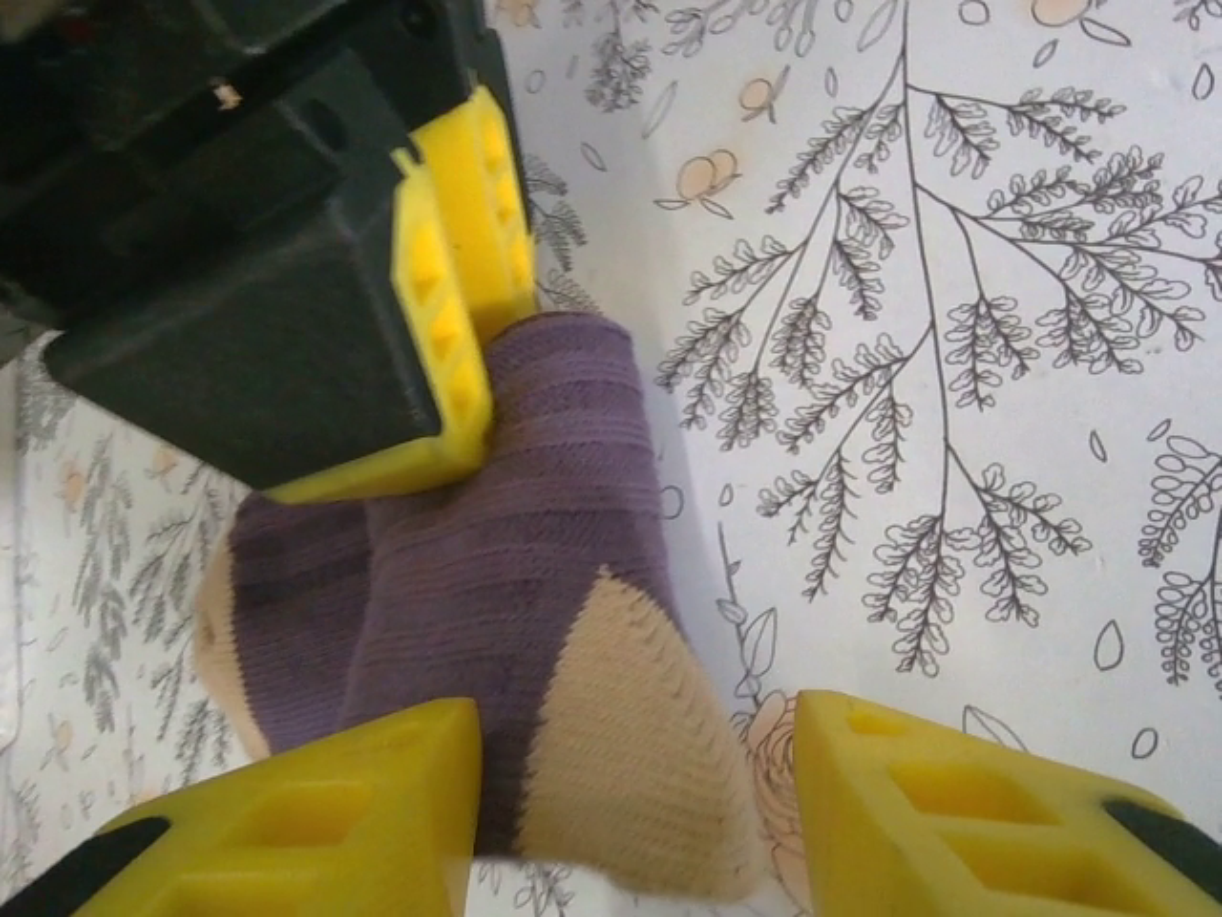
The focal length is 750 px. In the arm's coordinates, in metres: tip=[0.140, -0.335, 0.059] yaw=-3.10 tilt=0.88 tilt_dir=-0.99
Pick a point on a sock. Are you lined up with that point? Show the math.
Sock: pixel (516, 593)
Going straight down, the gripper lands at: (637, 731)
Gap right in the picture ≈ -0.022 m
Gap up in the picture ≈ 0.019 m
Picture right, in the arm's axes = (cos(yaw), sin(yaw)) = (cos(-3.10), sin(-3.10)) = (-0.999, -0.042)
Picture up, in the arm's axes = (-sin(yaw), cos(yaw)) = (0.042, -0.999)
Move = gap right × picture right + gap up × picture up = -0.022 × (-0.999, -0.042) + 0.019 × (0.042, -0.999) = (0.023, -0.018) m
New position = tip + move = (0.140, -0.335) + (0.023, -0.018) = (0.163, -0.353) m
Length of the move = √(0.023² + (-0.018)²) = 0.029 m
Lined up (within 0.02 m)? 0.029 ≥ 0.02, so no
